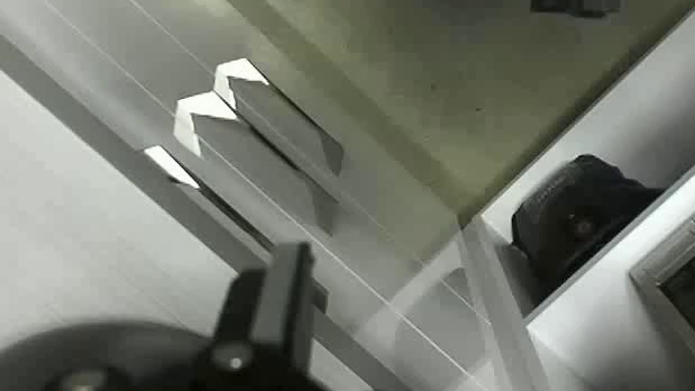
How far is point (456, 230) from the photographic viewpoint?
1.31m

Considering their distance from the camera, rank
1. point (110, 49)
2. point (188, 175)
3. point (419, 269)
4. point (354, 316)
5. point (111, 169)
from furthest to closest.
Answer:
1. point (419, 269)
2. point (110, 49)
3. point (354, 316)
4. point (188, 175)
5. point (111, 169)

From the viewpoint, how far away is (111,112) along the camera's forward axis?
1.910ft

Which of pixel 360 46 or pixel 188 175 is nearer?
pixel 188 175

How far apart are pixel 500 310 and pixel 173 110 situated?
49.4cm

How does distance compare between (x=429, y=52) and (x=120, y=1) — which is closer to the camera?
(x=120, y=1)

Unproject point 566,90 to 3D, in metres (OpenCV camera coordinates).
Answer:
(0.377, -0.181, 1.399)

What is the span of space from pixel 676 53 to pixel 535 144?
29.5 cm

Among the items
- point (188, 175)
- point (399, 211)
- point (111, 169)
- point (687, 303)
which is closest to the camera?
point (111, 169)

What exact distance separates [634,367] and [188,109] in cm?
59.6

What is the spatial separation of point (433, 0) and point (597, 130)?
1.138ft

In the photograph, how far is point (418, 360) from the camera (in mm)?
664

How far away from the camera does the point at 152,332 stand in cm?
45.1

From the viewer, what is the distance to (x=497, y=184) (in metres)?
1.45

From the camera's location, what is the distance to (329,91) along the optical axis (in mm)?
1415

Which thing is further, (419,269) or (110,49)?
(419,269)

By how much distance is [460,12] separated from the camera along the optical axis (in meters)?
1.37

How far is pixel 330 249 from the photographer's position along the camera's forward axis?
70.2cm

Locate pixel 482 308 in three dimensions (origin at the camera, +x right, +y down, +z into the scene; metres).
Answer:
(0.163, 0.136, 0.990)

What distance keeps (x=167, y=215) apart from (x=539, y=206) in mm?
856

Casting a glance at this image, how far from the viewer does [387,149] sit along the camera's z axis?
1.44m

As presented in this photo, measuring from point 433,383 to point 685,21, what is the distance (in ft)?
2.77

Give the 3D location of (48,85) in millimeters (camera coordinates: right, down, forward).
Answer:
(-166, -61, 465)
